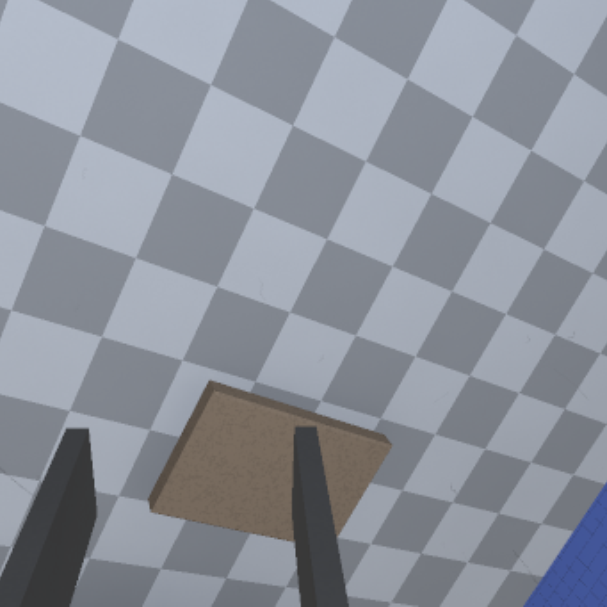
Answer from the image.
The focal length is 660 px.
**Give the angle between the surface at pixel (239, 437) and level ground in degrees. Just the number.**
0

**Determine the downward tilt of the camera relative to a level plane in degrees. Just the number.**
59

